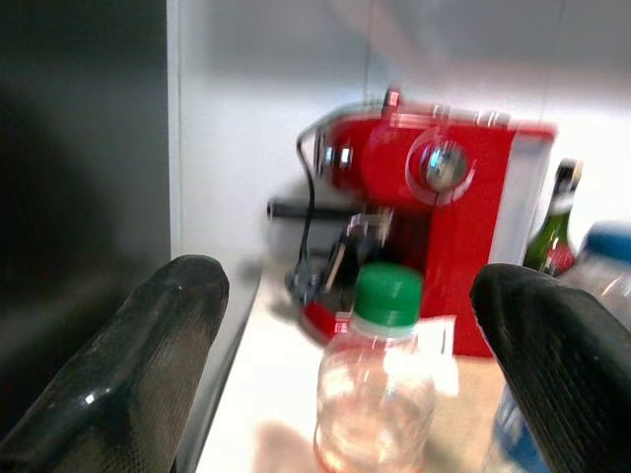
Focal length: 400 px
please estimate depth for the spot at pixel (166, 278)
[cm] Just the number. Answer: 7.8
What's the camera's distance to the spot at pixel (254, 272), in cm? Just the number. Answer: 69.2
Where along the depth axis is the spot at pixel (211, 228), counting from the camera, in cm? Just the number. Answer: 67.1
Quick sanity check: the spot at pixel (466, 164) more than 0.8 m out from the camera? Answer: no
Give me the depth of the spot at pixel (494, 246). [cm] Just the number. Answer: 45.4
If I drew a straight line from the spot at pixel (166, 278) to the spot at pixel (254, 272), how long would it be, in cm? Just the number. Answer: 62.1
